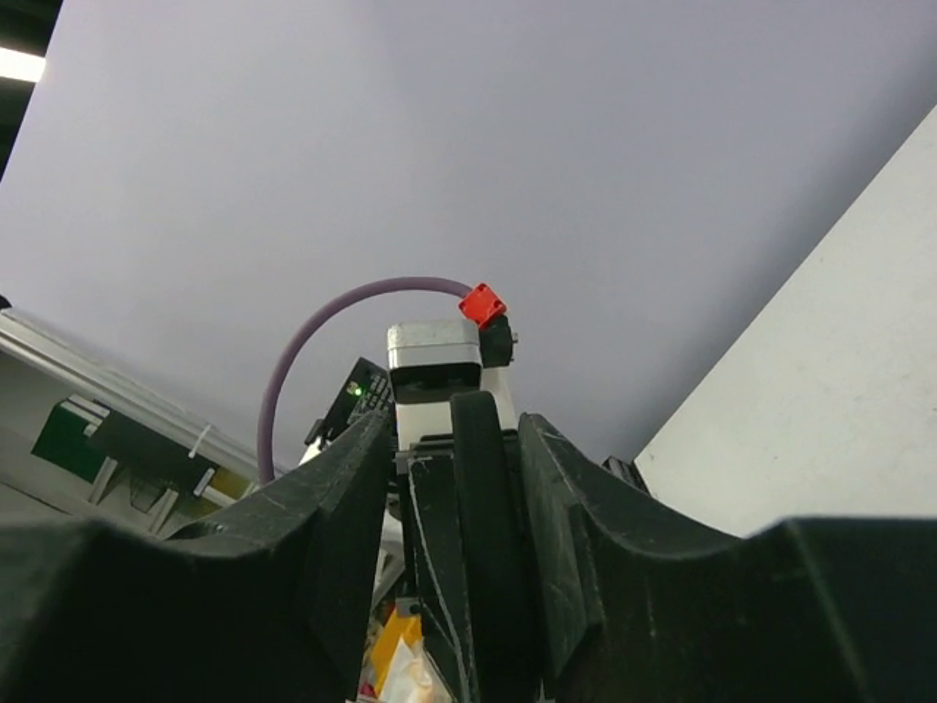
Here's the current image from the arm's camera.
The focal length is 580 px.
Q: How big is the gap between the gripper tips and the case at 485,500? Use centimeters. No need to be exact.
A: 3 centimeters.
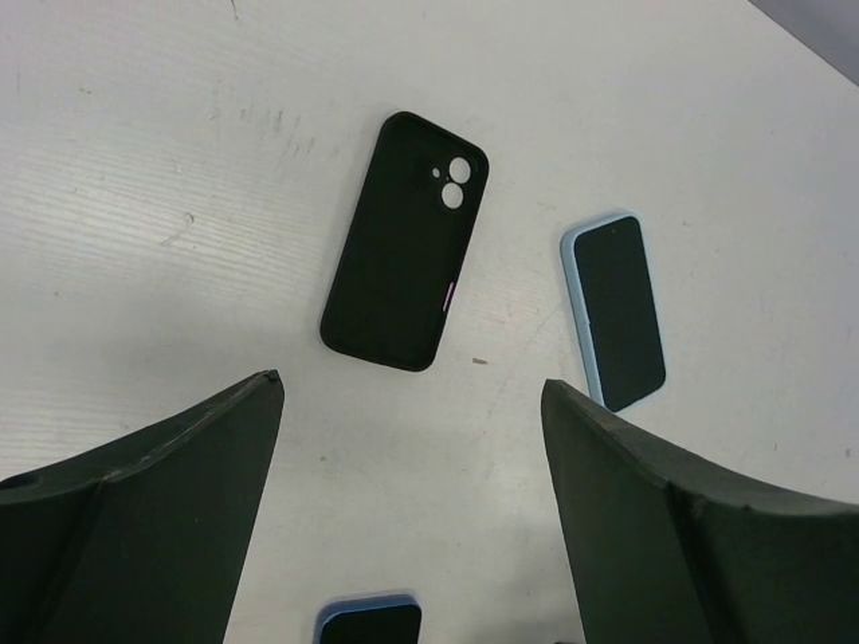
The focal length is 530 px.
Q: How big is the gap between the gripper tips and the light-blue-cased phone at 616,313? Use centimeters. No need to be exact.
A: 30 centimeters.
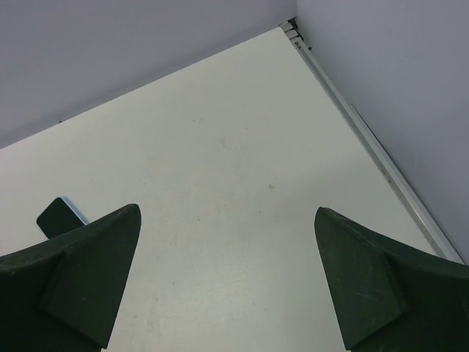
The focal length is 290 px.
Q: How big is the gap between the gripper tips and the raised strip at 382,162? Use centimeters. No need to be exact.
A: 45 centimeters.
